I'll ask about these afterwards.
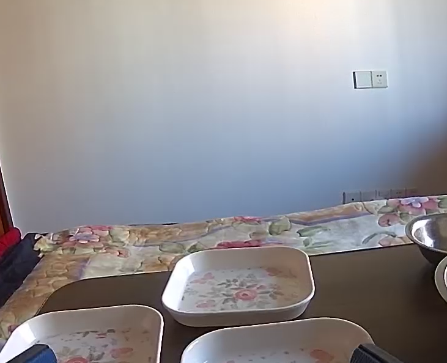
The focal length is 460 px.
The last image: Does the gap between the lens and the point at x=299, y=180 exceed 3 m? no
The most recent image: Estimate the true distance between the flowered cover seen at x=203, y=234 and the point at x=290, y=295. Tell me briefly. Estimated: 0.99 m.
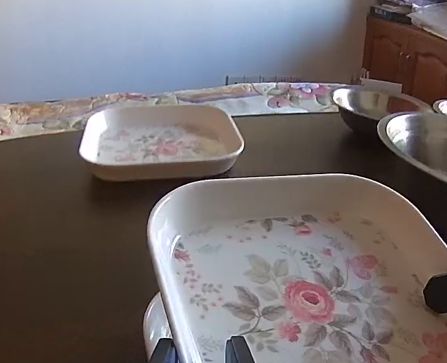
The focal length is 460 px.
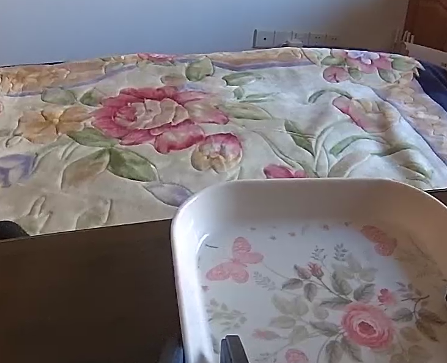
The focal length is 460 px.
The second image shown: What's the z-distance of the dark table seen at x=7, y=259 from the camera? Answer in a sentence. The dark table seen at x=7, y=259 sits about 0.28 m away.
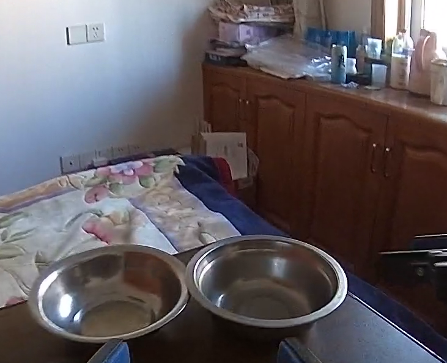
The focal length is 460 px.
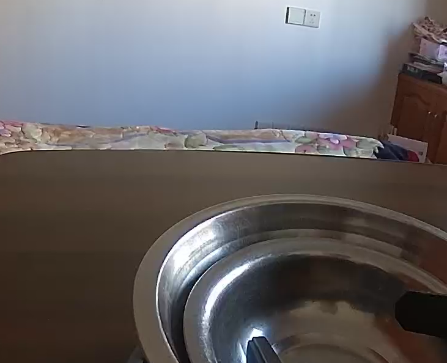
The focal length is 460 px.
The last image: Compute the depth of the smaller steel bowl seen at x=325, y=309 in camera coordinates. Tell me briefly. Looks like 0.21 m.
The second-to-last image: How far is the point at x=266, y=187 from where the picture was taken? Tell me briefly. Around 2.00 m.
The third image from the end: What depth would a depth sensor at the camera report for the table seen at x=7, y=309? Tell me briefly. Around 0.17 m.
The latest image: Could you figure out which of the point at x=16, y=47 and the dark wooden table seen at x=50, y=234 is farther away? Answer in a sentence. The farther one is the point at x=16, y=47.
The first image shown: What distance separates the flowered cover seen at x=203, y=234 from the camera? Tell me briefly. 1.42 m.
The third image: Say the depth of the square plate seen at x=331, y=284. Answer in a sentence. That's 0.19 m.
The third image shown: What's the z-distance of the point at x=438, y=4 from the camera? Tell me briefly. Somewhere near 1.75 m.
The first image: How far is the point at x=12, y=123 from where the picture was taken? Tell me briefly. About 2.19 m.
